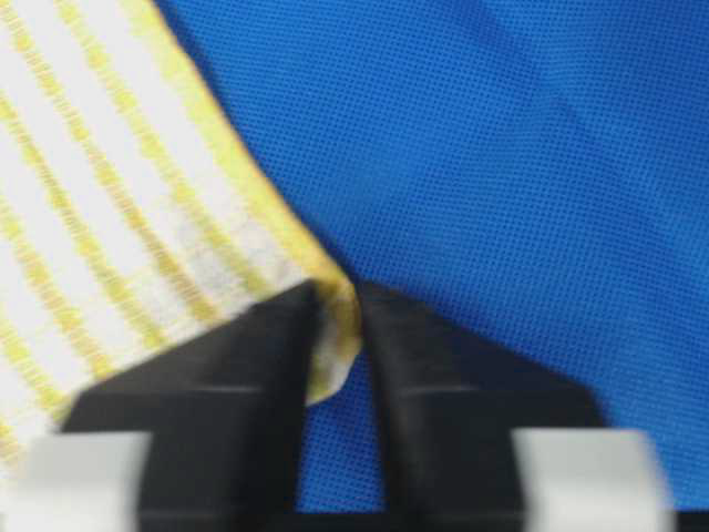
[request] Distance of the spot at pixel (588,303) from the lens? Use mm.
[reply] 157
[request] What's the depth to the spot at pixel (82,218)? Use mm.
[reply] 169
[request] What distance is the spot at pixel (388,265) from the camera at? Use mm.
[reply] 157
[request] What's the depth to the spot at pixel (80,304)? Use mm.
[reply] 167
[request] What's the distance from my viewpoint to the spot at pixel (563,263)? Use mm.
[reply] 158
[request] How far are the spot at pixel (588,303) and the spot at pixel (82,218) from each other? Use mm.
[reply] 117
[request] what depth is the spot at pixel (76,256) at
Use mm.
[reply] 168
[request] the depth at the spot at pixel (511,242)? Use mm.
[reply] 158
